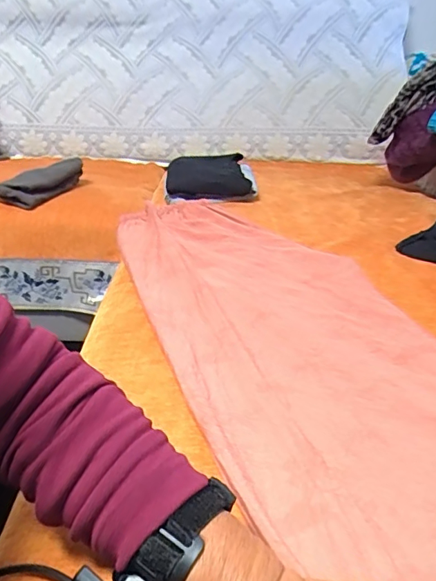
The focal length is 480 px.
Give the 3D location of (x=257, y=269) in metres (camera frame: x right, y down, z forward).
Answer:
(0.058, -0.031, 0.711)

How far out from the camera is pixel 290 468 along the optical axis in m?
0.378

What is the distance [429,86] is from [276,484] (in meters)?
1.049

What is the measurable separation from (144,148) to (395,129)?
2.509ft

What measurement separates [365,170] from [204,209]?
73.1cm

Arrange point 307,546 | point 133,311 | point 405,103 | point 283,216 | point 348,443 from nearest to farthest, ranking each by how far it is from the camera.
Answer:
point 307,546 → point 348,443 → point 133,311 → point 283,216 → point 405,103

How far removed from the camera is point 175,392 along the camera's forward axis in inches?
18.74

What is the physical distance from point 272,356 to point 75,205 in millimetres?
698

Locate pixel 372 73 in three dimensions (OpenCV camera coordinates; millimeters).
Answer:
(501, -706, 1598)

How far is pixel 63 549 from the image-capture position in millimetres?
325

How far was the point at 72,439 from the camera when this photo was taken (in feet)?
0.907

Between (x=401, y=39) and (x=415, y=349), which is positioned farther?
(x=401, y=39)

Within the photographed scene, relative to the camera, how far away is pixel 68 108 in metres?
1.492

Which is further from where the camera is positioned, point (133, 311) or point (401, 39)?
point (401, 39)

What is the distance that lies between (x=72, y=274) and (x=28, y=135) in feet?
2.309

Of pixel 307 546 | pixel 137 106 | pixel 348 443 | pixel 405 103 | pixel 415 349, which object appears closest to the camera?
pixel 307 546

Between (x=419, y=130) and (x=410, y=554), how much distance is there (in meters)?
0.948

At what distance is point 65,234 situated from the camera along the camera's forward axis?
1008mm

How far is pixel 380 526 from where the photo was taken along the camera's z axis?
33.5 cm

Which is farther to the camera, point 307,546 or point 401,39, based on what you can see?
point 401,39

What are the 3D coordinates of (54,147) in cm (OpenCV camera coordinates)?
(-51.0, -44.7, 150.1)

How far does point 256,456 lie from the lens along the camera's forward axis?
38.9cm

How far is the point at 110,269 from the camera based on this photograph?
100.6 cm
